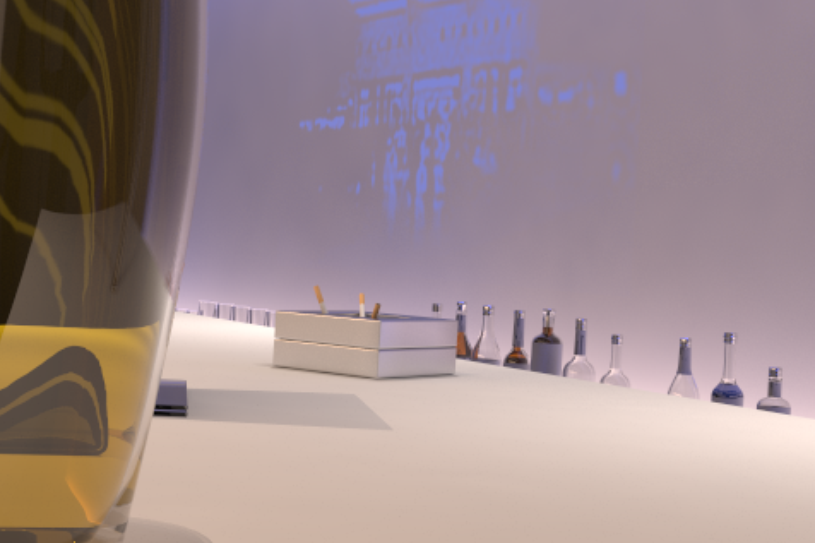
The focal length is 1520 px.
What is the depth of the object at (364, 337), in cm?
139.3
